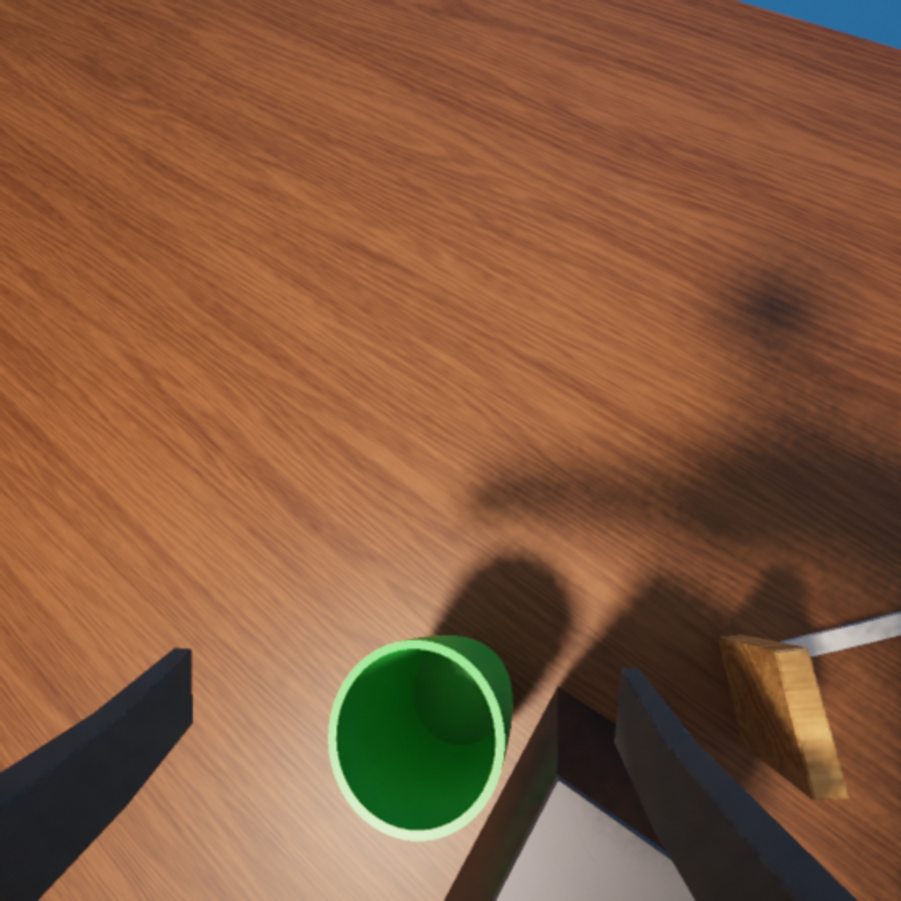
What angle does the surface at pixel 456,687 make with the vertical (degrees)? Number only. 90
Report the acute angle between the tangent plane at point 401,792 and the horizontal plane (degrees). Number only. 89
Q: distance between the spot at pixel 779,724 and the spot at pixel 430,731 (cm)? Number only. 15.5
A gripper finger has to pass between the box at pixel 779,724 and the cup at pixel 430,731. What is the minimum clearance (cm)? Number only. 9.8
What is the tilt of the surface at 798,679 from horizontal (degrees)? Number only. 0
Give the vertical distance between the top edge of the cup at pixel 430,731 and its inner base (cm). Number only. 9.1
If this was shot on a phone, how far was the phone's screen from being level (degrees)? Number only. 19
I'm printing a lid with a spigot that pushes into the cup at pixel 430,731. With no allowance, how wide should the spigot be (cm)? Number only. 5.7
